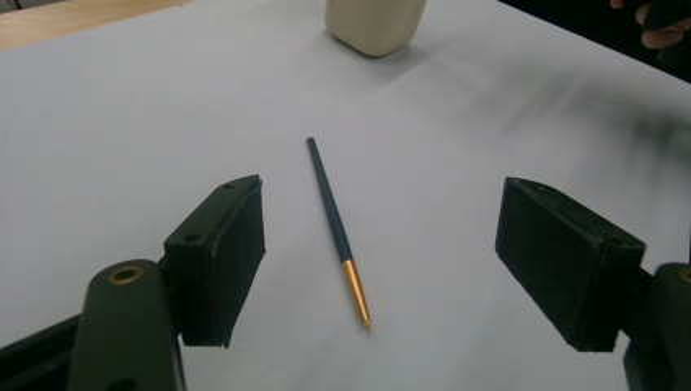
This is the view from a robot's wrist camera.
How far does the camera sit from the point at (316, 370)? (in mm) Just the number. 170
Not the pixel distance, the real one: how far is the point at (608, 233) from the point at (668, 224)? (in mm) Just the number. 297
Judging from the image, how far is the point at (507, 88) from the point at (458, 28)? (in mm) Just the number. 120
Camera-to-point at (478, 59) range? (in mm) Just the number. 398
